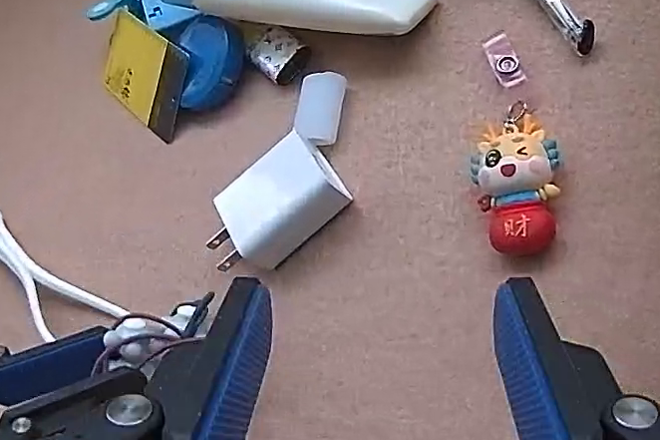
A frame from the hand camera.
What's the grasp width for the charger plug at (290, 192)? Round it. 2 inches
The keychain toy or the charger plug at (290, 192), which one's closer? the keychain toy
